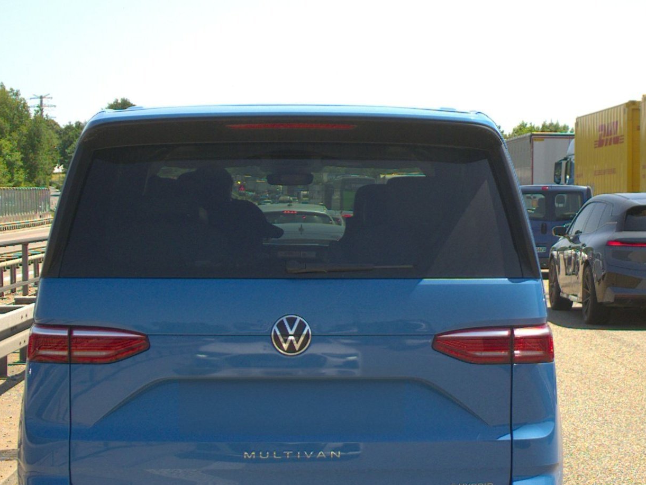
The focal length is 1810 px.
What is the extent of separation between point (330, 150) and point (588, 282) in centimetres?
1908

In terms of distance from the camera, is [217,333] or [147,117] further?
[147,117]

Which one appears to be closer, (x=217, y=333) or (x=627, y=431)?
(x=217, y=333)

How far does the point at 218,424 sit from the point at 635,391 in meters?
9.95

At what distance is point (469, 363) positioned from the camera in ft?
19.2

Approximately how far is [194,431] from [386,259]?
2.85 ft

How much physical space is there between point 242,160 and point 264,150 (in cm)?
9

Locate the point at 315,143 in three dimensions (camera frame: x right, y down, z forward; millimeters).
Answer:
(-25, -317, 5874)

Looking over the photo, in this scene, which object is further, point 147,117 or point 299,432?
point 147,117

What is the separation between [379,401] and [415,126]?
0.89m

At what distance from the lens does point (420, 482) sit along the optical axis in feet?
19.1

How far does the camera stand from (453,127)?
234 inches

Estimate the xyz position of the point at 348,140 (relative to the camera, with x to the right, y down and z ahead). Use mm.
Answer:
(85, -331, 5899)

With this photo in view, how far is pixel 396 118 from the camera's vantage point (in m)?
6.27

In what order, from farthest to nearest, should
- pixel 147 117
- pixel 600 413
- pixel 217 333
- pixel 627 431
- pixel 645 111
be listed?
pixel 645 111 → pixel 600 413 → pixel 627 431 → pixel 147 117 → pixel 217 333

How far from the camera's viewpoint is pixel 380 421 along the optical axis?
5.81 m

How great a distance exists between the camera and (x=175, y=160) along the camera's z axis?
234 inches

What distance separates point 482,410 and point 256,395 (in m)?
0.73

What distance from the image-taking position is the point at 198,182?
19.3 feet

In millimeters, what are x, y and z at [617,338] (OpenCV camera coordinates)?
(3373, 1088, 20783)

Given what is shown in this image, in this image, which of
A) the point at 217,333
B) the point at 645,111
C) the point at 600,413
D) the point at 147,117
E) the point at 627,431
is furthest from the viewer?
the point at 645,111

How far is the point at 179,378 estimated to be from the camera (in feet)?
19.1

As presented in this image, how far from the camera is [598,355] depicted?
18.5m
